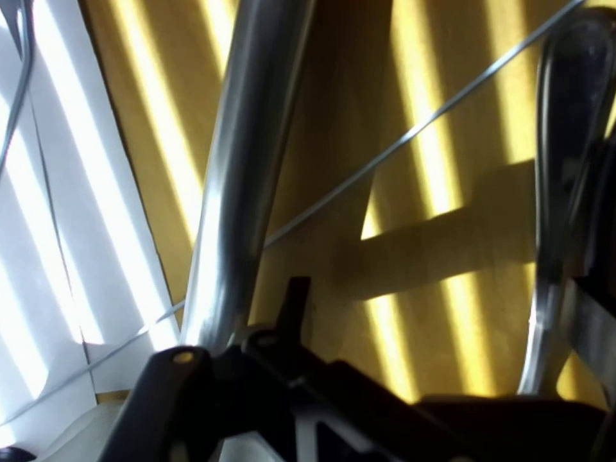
[INFO] the thick silver tube @ (246, 160) depth estimate: 13.7 cm.
[INFO] closer: point (176, 107) or point (223, 233): Point (223, 233).
[INFO] point (226, 147) range from camera: 13.7 cm.
[INFO] point (577, 196) depth from viewpoint: 14.5 cm.
[INFO] the thick silver tube @ (246, 160) distance from point (223, 233): 2.2 cm.
[INFO] depth at point (376, 137): 15.3 cm.
[INFO] depth of point (146, 188): 17.2 cm.
